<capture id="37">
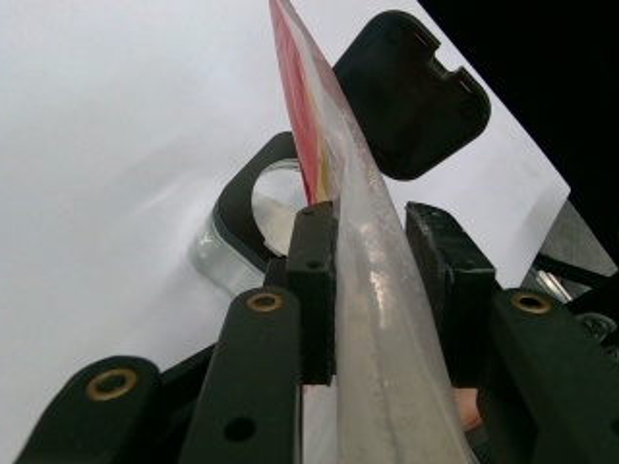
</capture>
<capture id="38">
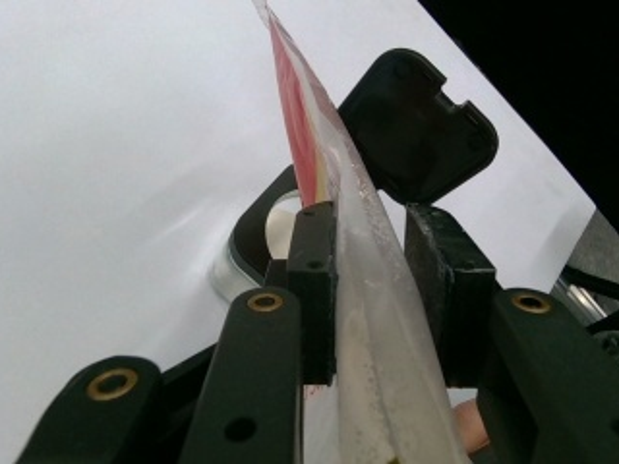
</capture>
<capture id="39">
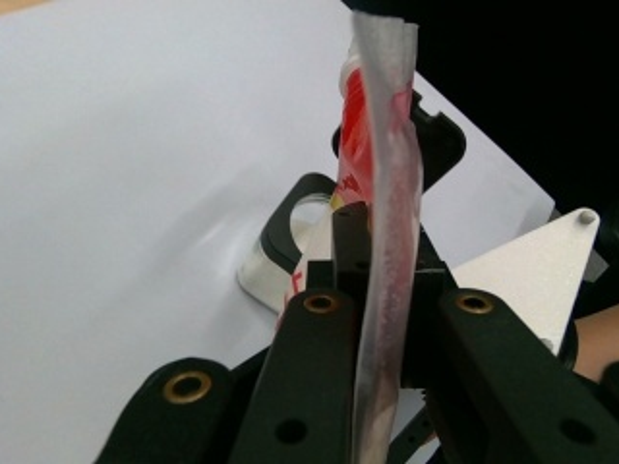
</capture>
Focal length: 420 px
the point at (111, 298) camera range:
28.2 centimetres
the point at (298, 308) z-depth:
7.5 centimetres
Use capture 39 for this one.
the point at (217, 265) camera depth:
32.0 centimetres
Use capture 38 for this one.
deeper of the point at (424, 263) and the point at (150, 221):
The point at (150, 221)
